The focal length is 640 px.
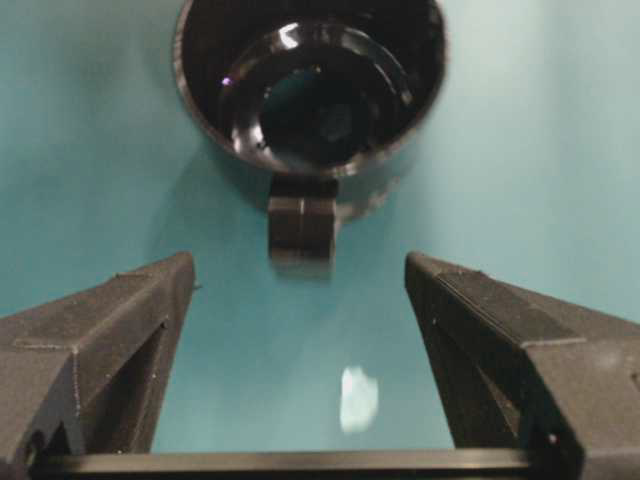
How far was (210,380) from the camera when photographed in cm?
21.0

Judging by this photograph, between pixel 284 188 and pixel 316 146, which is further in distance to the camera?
pixel 316 146

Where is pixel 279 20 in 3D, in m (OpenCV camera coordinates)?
(-0.010, -0.076, 0.223)

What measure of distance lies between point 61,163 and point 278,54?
88 mm

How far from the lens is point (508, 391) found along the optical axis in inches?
4.19

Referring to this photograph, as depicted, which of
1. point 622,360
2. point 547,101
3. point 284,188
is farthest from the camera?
point 547,101

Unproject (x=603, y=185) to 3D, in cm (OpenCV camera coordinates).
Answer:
(10.2, -1.7, 22.0)

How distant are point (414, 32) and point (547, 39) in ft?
0.21

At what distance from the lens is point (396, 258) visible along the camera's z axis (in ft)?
0.71

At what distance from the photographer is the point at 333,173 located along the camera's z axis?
0.16m

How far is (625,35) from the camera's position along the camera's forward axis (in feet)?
0.76

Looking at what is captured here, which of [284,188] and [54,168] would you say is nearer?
[284,188]

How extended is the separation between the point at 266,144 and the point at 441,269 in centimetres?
10.0

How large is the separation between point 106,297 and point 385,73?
0.448 ft

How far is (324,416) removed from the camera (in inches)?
8.11

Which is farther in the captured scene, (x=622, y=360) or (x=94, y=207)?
(x=94, y=207)

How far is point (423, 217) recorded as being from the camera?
22.0 centimetres

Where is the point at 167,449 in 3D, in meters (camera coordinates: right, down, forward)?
(-0.046, 0.069, 0.206)

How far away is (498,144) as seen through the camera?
0.22 metres

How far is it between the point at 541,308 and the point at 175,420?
13.5cm

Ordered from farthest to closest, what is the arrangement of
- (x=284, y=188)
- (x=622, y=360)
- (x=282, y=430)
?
(x=282, y=430) > (x=284, y=188) > (x=622, y=360)

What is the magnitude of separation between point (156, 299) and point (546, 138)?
155mm

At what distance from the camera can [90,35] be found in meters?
0.24
